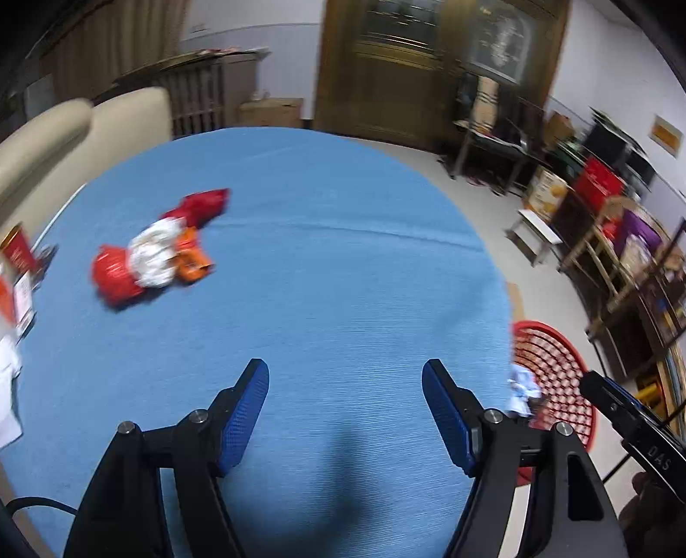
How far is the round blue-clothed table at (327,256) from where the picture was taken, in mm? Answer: around 278 mm
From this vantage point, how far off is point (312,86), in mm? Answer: around 1957 mm
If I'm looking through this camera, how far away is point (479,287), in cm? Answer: around 27.6 cm
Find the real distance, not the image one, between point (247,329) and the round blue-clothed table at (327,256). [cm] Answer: around 11.4 cm
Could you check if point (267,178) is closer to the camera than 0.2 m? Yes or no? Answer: no
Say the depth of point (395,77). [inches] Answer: around 73.3 in
